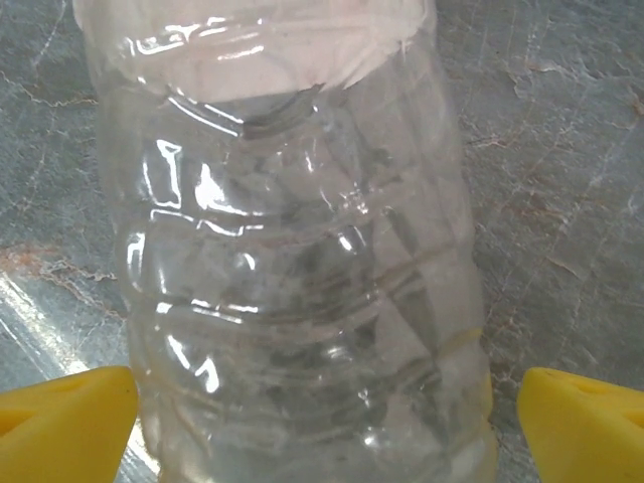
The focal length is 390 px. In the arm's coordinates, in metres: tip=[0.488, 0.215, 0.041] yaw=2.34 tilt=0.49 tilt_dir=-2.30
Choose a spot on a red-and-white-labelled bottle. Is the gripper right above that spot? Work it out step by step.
Red-and-white-labelled bottle: pixel (292, 272)
Spot straight below the gripper: (328, 377)
Offset right in the picture ≈ -0.009 m
Offset up in the picture ≈ 0.027 m
Picture right, in the arm's axes = (cos(yaw), sin(yaw)) = (cos(2.34), sin(2.34)) = (-0.696, 0.718)
Picture up, in the arm's axes = (-sin(yaw), cos(yaw)) = (-0.718, -0.696)
Move = offset right × picture right + offset up × picture up = -0.009 × (-0.696, 0.718) + 0.027 × (-0.718, -0.696) = (-0.013, -0.025) m
Target = tip + move = (0.488, 0.215) + (-0.013, -0.025) = (0.475, 0.190) m
Length of the move = √((-0.013)² + (-0.025)²) = 0.028 m
Lined up (within 0.02 m)? 0.028 ≥ 0.02, so no
